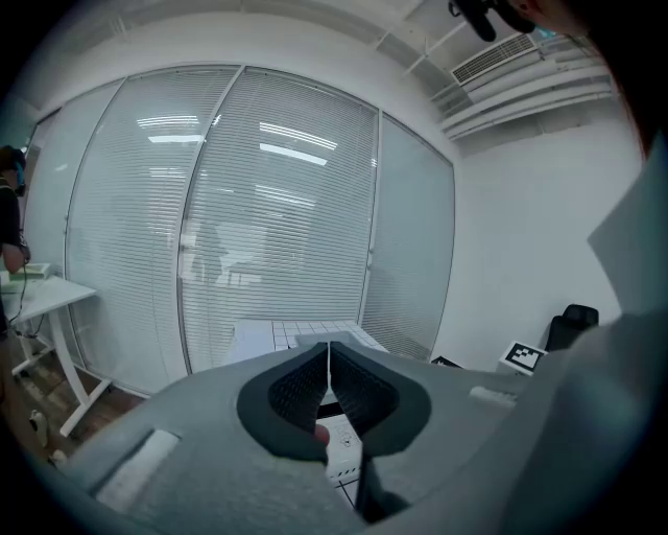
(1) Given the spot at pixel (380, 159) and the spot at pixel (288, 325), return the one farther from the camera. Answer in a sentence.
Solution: The spot at pixel (380, 159) is deeper.
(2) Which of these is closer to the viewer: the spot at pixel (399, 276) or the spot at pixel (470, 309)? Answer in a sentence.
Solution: The spot at pixel (399, 276) sits closer.
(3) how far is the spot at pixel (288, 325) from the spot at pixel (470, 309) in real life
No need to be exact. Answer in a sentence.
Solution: The distance is about 170 cm.
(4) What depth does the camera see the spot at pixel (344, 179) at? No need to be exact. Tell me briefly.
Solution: 88 cm or so.
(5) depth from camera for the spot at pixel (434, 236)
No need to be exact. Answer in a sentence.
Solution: It's roughly 124 cm from the lens.
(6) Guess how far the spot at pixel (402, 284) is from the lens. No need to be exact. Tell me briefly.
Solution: 113 cm.
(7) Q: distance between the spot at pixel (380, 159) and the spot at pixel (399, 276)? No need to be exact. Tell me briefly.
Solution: About 86 cm.
